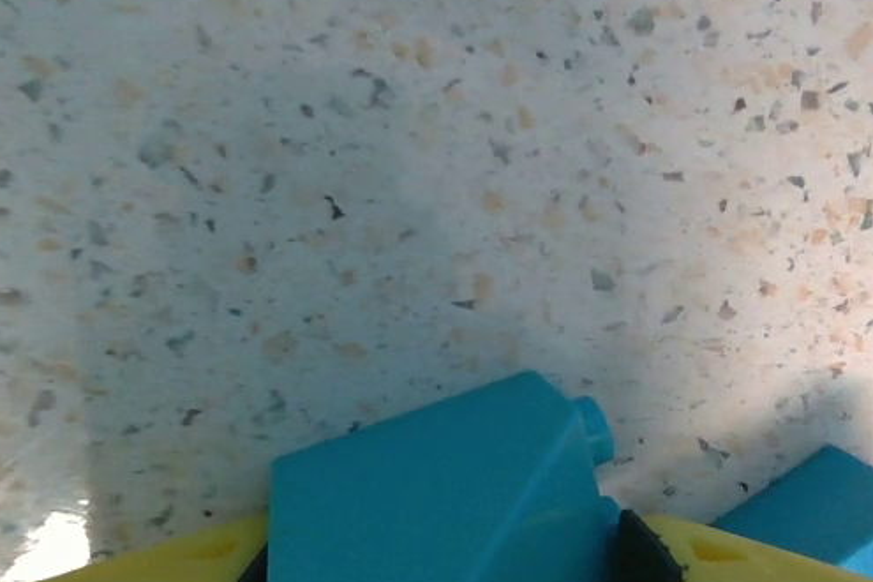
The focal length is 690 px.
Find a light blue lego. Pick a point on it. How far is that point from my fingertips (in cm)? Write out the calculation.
Where the fingertips would meet: pixel (460, 549), depth ~ 9.3 cm
Light blue lego: pixel (441, 537), depth ~ 7.5 cm
Ahead = object depth - fingertip depth = 7.5 - 9.3 = -1.8 cm
Right of the fingertips ~ -0.2 cm
Down from the fingertips ~ -0.8 cm
Straight-line distance = sqrt(ahead**2 + right**2 + down**2) = sqrt((-1.8)**2 + (-0.2)**2 + (-0.8)**2) = 2.0 cm
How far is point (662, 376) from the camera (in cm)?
10.2
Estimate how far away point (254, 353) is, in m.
0.088
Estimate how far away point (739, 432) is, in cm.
10.8
